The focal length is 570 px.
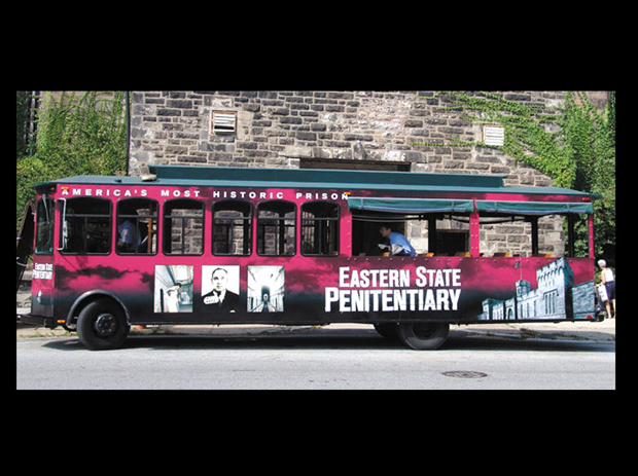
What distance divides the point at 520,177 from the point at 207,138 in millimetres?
9531

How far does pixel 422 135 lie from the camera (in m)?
17.3

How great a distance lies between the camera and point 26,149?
62.5 ft

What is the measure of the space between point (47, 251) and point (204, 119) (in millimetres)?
7810

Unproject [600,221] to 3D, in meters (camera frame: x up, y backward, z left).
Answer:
(0.58, -20.23, -9.92)

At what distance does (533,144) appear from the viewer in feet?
58.1

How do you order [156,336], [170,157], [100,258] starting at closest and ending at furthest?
[100,258] < [156,336] < [170,157]

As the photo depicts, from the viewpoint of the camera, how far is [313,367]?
27.3 feet

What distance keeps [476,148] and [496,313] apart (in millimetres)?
8431

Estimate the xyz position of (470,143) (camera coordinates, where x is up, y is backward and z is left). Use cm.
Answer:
(288, -1748, -462)

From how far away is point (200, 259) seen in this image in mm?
9961

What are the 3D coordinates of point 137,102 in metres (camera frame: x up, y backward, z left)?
(3.86, -16.31, 5.16)

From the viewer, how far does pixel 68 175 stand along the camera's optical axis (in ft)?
60.4

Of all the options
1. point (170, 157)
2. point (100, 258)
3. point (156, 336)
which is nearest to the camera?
point (100, 258)

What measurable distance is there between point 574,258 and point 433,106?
8.02m

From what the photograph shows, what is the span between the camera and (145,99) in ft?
53.7

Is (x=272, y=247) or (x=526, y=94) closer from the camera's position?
(x=272, y=247)

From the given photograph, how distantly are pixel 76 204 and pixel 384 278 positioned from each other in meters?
5.50

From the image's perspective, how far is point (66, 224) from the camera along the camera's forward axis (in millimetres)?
9766

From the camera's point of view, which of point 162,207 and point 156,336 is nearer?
point 162,207

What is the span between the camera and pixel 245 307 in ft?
32.7

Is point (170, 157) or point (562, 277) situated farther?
point (170, 157)

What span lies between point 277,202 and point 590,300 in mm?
6048
